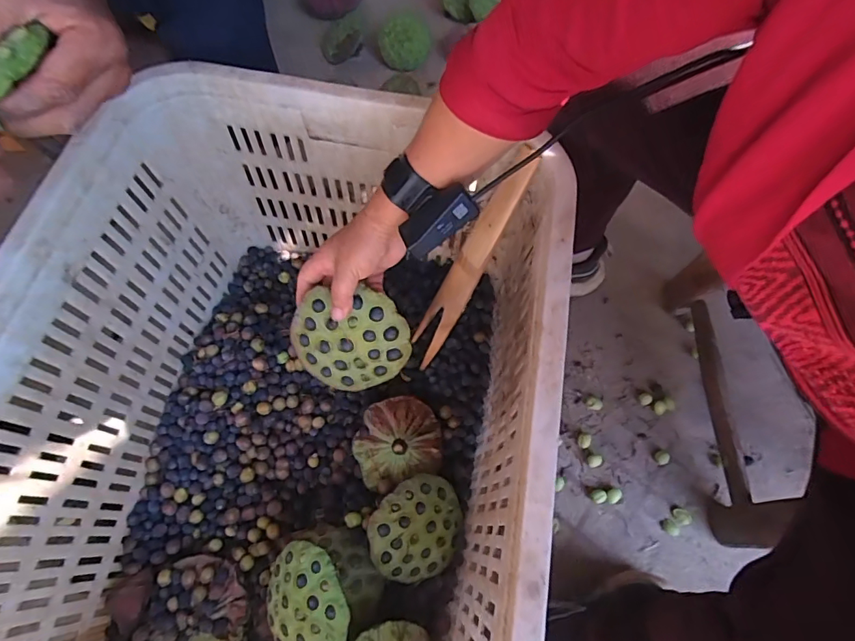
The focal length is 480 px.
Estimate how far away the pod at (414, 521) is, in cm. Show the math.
Opposite edges: (414, 475), (414, 583)
Physical size ≈ 12.7 cm
Apparent size = 583 - 475 = 108 px
Distance from the camera = focal length × physical size / apparent size = 480 × 12.7 / 108 = 56.4 cm
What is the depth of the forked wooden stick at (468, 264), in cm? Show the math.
Opposite edges: (533, 160), (420, 368)
Physical size ≈ 28.4 cm
Apparent size = √((533 - 420)² + (368 - 160)²) = 237 px
Distance from the camera = focal length × physical size / apparent size = 480 × 28.4 / 237 = 57.5 cm
